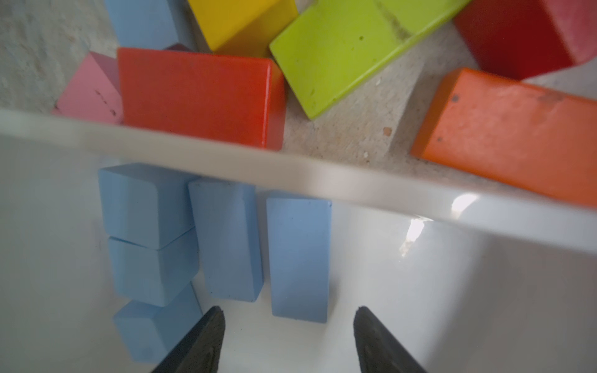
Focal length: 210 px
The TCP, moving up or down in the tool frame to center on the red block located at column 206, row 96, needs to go 8.4 centimetres up.
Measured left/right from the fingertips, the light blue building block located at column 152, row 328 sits 6.9 centimetres to the left.
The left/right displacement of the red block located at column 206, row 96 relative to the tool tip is 2.9 centimetres to the left.
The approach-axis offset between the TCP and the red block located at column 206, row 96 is 1.7 centimetres.
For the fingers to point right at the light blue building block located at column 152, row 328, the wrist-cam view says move down.
